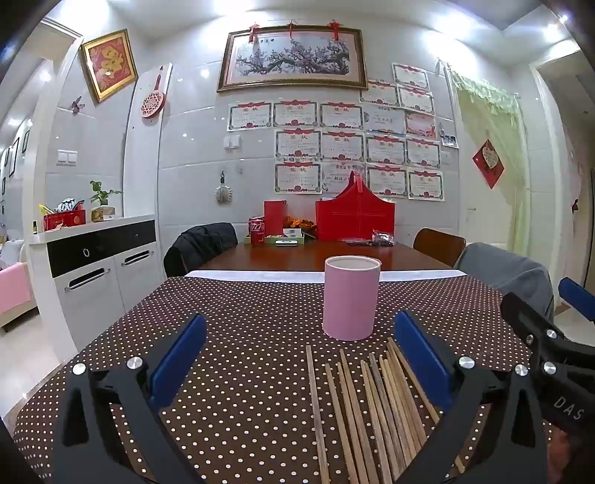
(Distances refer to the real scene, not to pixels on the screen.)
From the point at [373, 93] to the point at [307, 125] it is 499 millimetres.
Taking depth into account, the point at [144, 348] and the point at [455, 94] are 2072 millimetres apart.
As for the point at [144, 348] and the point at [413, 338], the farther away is the point at [144, 348].
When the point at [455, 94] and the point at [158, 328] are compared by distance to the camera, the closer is the point at [158, 328].
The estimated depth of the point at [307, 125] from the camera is 1217 millimetres.
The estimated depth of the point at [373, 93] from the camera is 1155 millimetres.
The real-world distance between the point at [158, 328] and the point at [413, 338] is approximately 357 millimetres.
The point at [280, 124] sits 1219 millimetres from the camera.
